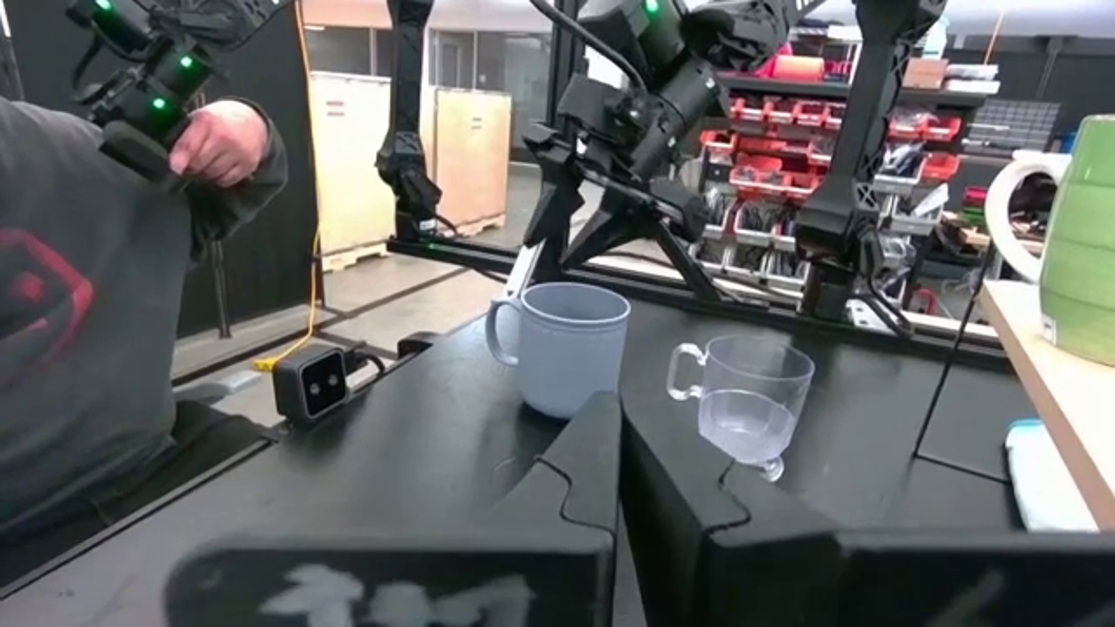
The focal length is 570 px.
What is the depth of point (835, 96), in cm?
187.1
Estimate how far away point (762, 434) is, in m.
0.39
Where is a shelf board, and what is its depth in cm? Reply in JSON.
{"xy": [1067, 382], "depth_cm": 23.8}
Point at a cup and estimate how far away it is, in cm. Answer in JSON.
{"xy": [579, 323], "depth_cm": 41.0}
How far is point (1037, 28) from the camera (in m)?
3.10
